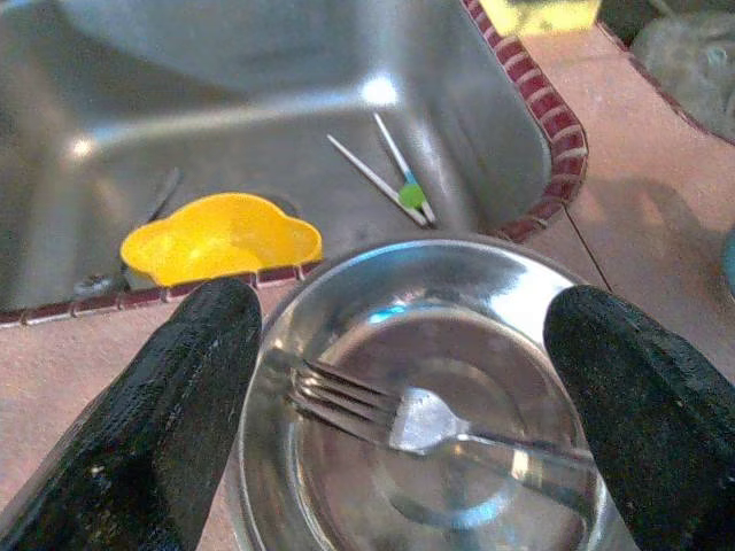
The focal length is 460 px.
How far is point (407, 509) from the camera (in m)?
0.162
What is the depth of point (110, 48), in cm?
41.5
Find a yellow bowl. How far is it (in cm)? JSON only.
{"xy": [223, 234], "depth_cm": 38.9}
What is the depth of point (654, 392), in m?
0.068
